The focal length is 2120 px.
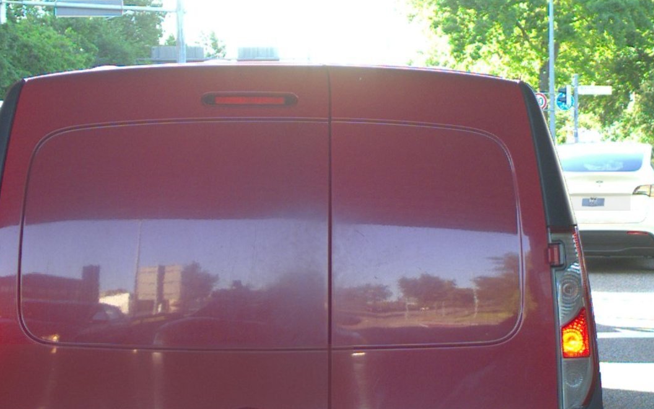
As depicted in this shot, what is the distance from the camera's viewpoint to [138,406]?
16.7 ft

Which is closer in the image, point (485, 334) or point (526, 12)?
point (485, 334)

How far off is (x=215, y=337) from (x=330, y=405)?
1.05 feet

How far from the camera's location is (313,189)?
201 inches

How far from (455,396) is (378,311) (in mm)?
279

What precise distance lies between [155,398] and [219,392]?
16 centimetres

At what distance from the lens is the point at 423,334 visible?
510 centimetres

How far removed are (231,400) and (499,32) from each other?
2734 inches

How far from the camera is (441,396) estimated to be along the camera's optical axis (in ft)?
16.7

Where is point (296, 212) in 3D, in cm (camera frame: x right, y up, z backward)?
(-7, -2, -510)

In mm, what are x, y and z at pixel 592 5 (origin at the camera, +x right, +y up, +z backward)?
(9228, 6856, -73622)

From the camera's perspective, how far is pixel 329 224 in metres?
5.08

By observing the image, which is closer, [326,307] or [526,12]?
[326,307]

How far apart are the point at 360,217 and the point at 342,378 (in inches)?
15.2

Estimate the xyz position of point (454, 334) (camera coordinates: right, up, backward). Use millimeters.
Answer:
(308, -311, -5103)

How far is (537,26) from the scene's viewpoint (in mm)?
74615

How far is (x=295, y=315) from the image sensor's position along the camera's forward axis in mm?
5068

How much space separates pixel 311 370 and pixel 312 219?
1.19 feet

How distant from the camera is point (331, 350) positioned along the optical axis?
199 inches

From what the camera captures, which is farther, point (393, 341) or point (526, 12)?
point (526, 12)

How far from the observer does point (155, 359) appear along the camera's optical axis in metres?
5.05
